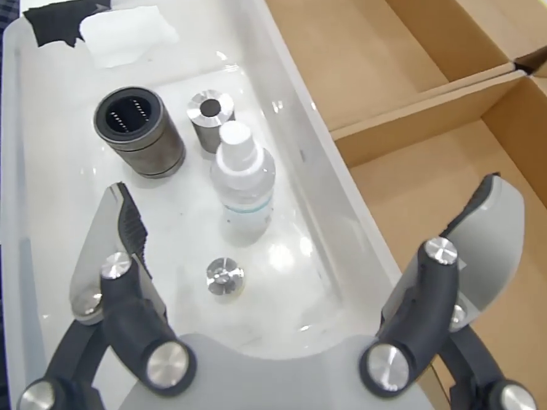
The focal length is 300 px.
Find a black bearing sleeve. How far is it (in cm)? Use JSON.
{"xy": [139, 131], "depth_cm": 21.4}
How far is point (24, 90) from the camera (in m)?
0.207
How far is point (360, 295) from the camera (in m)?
0.208
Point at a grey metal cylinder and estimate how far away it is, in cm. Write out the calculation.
Location: (210, 119)
Endpoints: (197, 135), (222, 93)
Size in the image = sqrt((222 - 197)^2 + (135 - 93)^2) = 49 px
Physical size: about 4.2 cm
Depth = focal length * physical size / size in the image = 300 * 4.2 / 49 = 25.7 cm
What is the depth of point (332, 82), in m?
0.325
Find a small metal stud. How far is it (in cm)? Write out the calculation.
Location: (224, 278)
Endpoints: (225, 257), (225, 294)
Size in the image = 294 - 257 = 37 px
Physical size: about 2.4 cm
Depth = focal length * physical size / size in the image = 300 * 2.4 / 37 = 19.5 cm
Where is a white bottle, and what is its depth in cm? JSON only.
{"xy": [242, 179], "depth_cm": 17.3}
